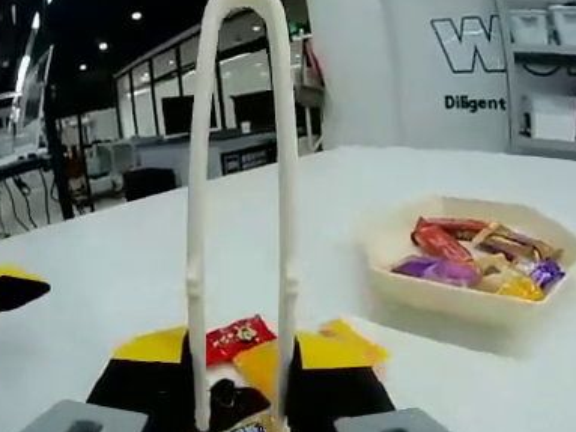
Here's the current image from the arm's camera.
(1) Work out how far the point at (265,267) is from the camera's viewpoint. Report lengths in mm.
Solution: About 289 mm.
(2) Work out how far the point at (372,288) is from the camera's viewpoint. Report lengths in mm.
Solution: About 240 mm.
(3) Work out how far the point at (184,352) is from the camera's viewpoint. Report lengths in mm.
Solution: About 84 mm.
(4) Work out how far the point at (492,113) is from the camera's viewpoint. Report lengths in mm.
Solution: About 2023 mm.
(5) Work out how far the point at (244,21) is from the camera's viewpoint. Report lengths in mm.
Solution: About 3620 mm.
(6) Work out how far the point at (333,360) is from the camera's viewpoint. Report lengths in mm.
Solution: About 91 mm.
